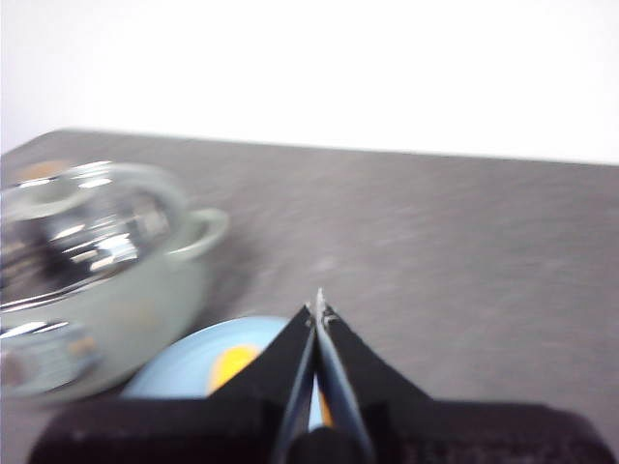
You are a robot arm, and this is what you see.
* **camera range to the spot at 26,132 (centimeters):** 98.8
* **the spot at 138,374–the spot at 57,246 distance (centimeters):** 18.6
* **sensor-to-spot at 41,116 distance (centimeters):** 100.4
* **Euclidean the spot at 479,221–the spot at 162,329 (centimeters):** 42.3
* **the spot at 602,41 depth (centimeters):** 60.7
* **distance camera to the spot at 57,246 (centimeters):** 49.4
